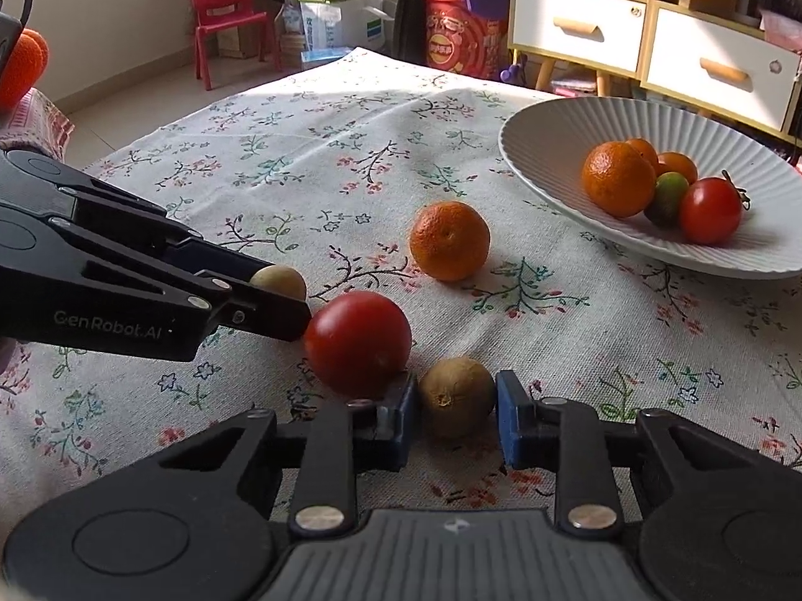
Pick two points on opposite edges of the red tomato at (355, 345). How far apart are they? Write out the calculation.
Actual size ≈ 3.5 cm
Opposite edges: (325, 383), (391, 301)
Size in pixels = √((391 − 325)² + (383 − 301)²) = 105 px
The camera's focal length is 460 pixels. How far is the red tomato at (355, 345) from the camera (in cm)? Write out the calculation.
Depth = focal length × actual size / size in pixels = 460 × 3.5 / 105 = 15.3 cm
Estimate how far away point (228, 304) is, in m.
0.141
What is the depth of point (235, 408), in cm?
15.4
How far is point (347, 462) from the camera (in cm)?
7.1
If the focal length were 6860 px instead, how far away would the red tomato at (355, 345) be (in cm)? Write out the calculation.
Depth = focal length × actual size / size in pixels = 6860 × 3.5 / 105 = 228.7 cm
